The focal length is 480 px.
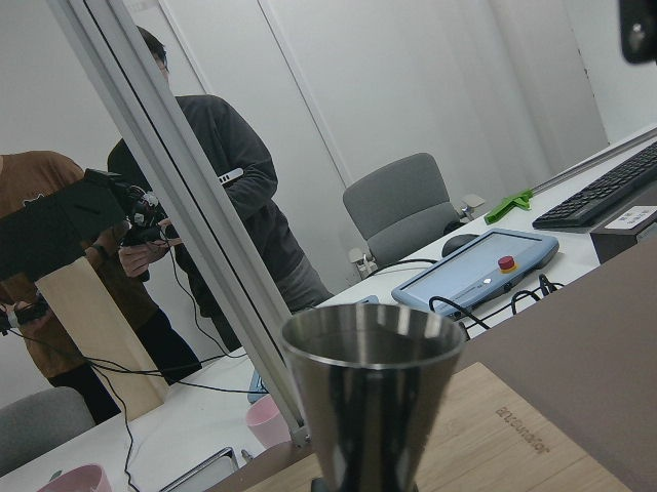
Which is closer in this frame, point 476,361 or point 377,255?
point 476,361

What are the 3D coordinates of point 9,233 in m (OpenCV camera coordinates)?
(-0.683, -0.033, 1.018)

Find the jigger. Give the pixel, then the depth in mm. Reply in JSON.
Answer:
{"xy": [375, 395], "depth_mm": 127}

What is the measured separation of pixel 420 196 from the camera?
210.6cm

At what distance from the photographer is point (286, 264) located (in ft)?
4.97

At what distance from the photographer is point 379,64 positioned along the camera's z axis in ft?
8.06

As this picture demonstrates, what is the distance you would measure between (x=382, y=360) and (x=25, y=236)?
108.9 centimetres

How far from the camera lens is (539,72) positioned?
213.3 centimetres

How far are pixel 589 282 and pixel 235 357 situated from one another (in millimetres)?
867

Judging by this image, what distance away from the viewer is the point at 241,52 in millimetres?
2290

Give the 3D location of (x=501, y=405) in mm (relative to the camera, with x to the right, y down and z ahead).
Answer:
(161, 147, 446)

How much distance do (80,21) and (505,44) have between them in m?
2.20

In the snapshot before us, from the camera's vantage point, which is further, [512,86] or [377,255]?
[512,86]

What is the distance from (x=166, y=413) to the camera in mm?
1088

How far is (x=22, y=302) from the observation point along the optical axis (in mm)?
1372

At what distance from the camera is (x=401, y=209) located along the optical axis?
2.12 metres

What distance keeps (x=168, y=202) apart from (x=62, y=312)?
0.76 m

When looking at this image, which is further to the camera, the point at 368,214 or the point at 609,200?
the point at 368,214
